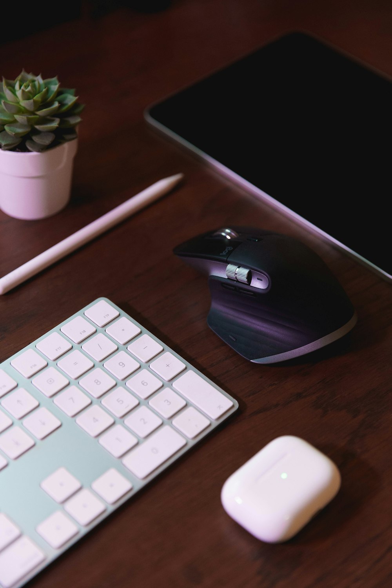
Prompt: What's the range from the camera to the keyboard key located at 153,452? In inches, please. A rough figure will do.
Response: 20in

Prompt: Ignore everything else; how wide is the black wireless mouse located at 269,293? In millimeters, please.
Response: 77mm

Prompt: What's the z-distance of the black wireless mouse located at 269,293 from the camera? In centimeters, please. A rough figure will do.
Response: 55cm

